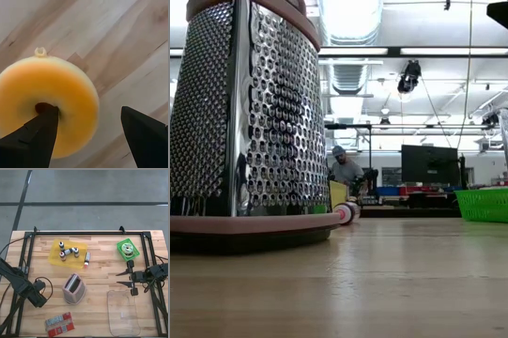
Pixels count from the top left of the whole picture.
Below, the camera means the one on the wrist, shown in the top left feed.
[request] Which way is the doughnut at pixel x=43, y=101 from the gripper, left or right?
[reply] left
